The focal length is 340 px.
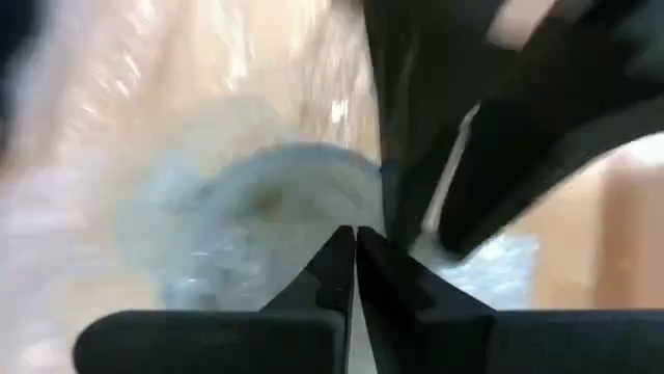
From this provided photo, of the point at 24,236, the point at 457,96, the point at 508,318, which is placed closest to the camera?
the point at 508,318

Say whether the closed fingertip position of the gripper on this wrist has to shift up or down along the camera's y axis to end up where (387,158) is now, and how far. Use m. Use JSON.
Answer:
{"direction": "up", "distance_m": 0.027}

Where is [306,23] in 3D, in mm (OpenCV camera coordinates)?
(-17, -113, 230)

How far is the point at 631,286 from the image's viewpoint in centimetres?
23.7

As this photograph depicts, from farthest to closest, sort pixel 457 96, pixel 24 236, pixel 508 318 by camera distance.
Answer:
1. pixel 24 236
2. pixel 457 96
3. pixel 508 318

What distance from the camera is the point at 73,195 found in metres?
0.195

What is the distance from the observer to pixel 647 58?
0.220 ft

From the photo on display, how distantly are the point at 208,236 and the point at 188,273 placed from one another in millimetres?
24

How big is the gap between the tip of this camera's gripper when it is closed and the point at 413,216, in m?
0.020

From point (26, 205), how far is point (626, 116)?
26.8 cm

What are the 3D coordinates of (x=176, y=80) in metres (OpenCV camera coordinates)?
(-0.099, -0.069, 0.213)

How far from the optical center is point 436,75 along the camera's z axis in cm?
7.2

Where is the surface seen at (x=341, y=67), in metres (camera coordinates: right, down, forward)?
(0.007, -0.083, 0.229)

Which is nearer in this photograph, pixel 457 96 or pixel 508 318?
pixel 508 318

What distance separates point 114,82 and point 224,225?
0.370ft

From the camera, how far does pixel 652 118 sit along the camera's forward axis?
7.1cm

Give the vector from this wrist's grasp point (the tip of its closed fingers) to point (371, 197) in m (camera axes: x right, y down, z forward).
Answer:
(0.015, -0.012, 0.110)

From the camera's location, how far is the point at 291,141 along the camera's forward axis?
0.715 ft

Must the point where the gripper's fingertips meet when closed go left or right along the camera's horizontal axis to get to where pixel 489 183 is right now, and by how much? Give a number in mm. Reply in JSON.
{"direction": "right", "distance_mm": 35}

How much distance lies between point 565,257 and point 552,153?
194 mm

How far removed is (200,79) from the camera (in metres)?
0.215

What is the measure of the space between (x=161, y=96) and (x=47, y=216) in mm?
95

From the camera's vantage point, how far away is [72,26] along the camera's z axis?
0.208m

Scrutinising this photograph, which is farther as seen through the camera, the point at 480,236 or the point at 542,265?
the point at 542,265

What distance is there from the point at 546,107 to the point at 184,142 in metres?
0.192

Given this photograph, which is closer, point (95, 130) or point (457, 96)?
point (457, 96)

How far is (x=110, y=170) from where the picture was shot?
200 millimetres
